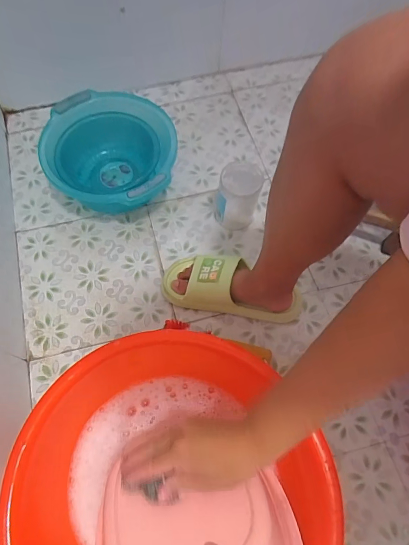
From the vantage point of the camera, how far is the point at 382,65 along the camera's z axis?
260 millimetres

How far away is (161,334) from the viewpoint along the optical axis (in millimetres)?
428

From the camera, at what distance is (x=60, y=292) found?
2.318 feet

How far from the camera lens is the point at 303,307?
0.707 m

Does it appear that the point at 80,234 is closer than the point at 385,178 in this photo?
No

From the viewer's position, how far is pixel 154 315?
685mm

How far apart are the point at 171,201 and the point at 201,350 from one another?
48.5 centimetres

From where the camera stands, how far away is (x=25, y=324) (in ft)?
2.180

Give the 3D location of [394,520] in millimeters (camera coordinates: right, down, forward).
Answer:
(312, 411, 546)

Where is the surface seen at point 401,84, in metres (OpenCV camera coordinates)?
(0.139, -0.131, 0.265)

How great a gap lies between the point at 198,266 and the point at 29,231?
422 mm

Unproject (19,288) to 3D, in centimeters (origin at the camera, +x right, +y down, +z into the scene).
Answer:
(-39.4, 3.5, 69.4)

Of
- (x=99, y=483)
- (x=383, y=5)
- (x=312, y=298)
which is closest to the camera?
(x=99, y=483)

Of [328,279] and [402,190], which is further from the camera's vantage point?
[328,279]

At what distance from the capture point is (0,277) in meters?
0.673

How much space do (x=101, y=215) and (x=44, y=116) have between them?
383mm

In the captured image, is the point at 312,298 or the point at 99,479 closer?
the point at 99,479

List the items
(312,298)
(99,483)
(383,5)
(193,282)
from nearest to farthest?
(99,483) < (193,282) < (312,298) < (383,5)

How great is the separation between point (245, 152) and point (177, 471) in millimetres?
783

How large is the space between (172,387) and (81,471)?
170mm

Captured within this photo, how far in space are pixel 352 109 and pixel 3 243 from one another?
2.366 feet

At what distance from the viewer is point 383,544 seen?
20.75 inches

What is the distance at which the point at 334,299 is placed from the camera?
0.727m
